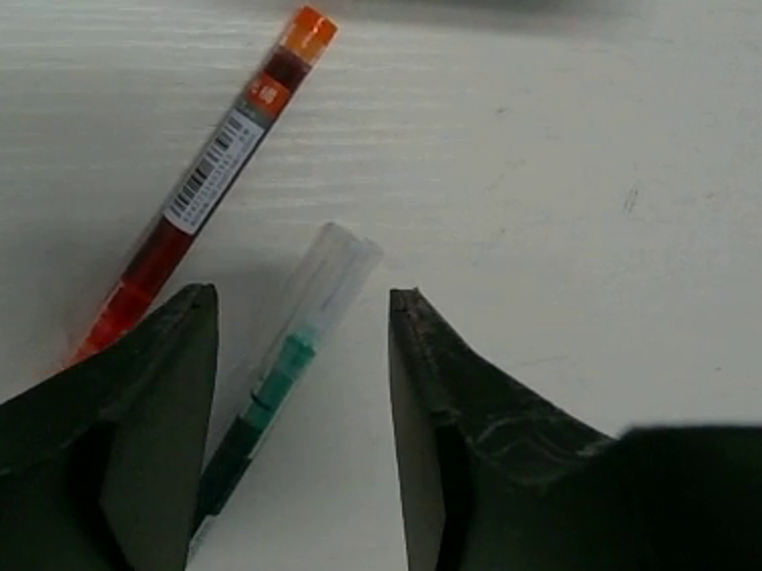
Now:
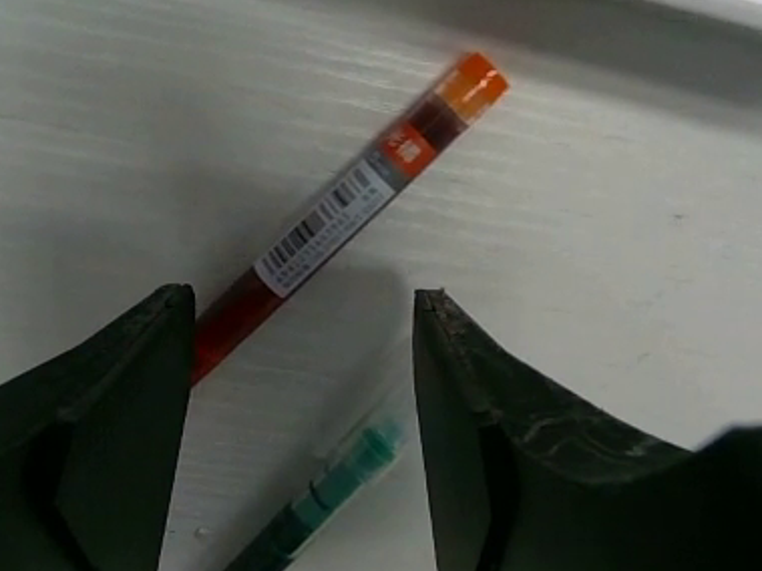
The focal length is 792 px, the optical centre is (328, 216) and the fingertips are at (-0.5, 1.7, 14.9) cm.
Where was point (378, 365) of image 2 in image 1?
[288, 280]
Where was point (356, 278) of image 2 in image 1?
[251, 209]
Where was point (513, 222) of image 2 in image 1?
[368, 139]
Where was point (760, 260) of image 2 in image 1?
[575, 134]
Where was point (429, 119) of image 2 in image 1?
[279, 66]
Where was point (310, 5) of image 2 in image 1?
out of view
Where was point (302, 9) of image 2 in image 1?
out of view
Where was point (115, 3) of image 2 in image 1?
[4, 19]
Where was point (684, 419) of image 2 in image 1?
[545, 280]
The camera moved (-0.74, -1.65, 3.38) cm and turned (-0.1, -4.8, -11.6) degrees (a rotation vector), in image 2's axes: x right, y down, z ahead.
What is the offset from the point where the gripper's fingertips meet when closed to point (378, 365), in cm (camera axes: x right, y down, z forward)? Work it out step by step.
Match in image 1: (288, 280)
Lens distortion: small
Without the rotation = (288, 280) rotated by (0.1, 4.8, 11.6) degrees = (342, 276)
Disparity in y = 276 - 365 = -89 px
Pixels from centre = 276 - 216 = 60 px
Depth = (focal length * move down - pixels from centre * move ahead) / disparity = (792 * (-1.65) - 60 * 3.38) / (-89) = (-1306.8 - 202.8) / (-89) = -1509.6 / (-89) = 17.0 cm
Right of the camera = (x - centre x) * depth / focal length = (378 - 328) * 17.0 / 792 = 1.1 cm
Down from the camera = (y - centre y) * depth / focal length = (365 - 216) * 17.0 / 792 = 3.2 cm
Offset = (right, down, depth) - fingertips = (1.1, 3.2, 17.0) - (-0.5, 1.7, 14.9) = (1.6, 1.5, 2.1) cm
Between the fingers? no
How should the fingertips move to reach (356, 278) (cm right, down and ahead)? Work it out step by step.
Match in image 1: (251, 209)
Lens distortion: small
Without the rotation = (251, 209) rotated by (0.1, 4.8, 11.6) degrees = (320, 199)
Disparity in y = 199 - 278 = -79 px
Pixels from centre = 199 - 216 = -17 px
Depth = (focal length * move down - pixels from centre * move ahead) / disparity = (792 * (-1.65) - (-17) * 3.38) / (-79) = (-1306.8 - (-57.46)) / (-79) = -1249.34 / (-79) = 15.8 cm
Right of the camera = (x - centre x) * depth / focal length = (356 - 328) * 15.8 / 792 = 0.6 cm
Down from the camera = (y - centre y) * depth / focal length = (278 - 216) * 15.8 / 792 = 1.2 cm
Offset = (right, down, depth) - fingertips = (0.6, 1.2, 15.8) - (-0.5, 1.7, 14.9) = (1.1, -0.5, 0.9) cm
Between the fingers? maybe
